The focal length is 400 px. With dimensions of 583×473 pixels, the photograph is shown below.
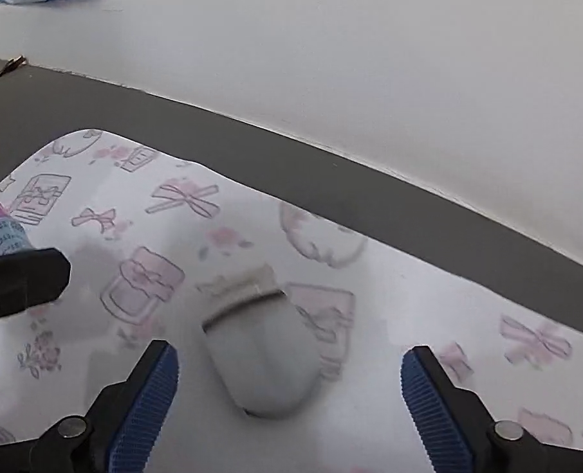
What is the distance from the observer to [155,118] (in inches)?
10.42

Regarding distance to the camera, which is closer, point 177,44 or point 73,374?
point 73,374

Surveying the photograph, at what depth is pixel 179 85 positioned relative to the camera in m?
0.268

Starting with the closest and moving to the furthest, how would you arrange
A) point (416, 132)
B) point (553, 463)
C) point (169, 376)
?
point (553, 463)
point (169, 376)
point (416, 132)

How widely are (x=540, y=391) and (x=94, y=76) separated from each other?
404 mm

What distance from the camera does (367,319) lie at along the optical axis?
16.4cm

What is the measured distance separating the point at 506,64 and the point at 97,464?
7.78 inches

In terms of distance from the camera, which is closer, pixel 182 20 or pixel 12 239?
pixel 12 239

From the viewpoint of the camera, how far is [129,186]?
0.218m

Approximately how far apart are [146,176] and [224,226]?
0.066 metres

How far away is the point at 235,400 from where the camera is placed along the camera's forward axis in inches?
5.36

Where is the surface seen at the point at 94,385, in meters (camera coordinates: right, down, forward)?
(-0.082, 0.061, 0.141)

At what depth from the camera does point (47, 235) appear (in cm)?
19.4

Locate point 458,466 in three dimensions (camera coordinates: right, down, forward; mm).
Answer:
(36, 49, 68)

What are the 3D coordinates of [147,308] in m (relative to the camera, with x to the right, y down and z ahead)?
(-0.064, 0.032, 0.166)

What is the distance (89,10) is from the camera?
0.252 m

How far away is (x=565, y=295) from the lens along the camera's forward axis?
170 mm

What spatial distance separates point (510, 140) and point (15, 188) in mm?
299

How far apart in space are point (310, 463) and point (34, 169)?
251mm

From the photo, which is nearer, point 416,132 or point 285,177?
point 416,132

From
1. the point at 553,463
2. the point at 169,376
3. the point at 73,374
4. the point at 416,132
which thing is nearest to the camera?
the point at 553,463

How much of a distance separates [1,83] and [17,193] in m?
0.247

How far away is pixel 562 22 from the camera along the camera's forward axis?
0.380 ft
